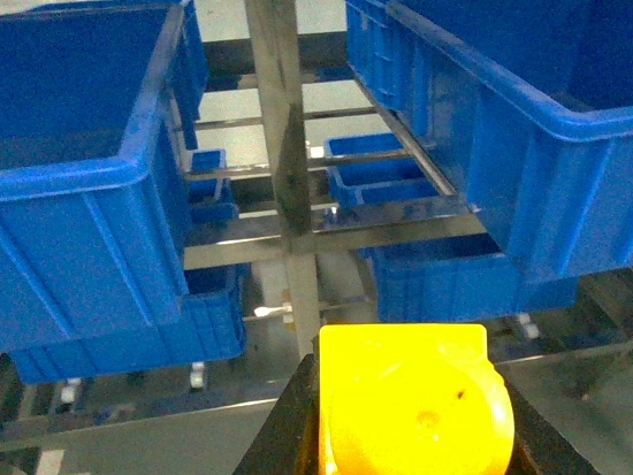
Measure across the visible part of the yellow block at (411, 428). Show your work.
Actual size ~ 3.0 cm
Edge pixels: (319, 428), (515, 428)
Apparent size = 515 - 319 = 196 px
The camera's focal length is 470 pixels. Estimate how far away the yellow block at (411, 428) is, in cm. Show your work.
Distance from the camera = focal length * actual size / apparent size = 470 * 3.0 / 196 = 7.2 cm
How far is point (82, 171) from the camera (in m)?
0.30
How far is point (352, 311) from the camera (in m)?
1.29
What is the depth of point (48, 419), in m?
0.81
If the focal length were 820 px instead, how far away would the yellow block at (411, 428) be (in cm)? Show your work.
Distance from the camera = focal length * actual size / apparent size = 820 * 3.0 / 196 = 12.6 cm
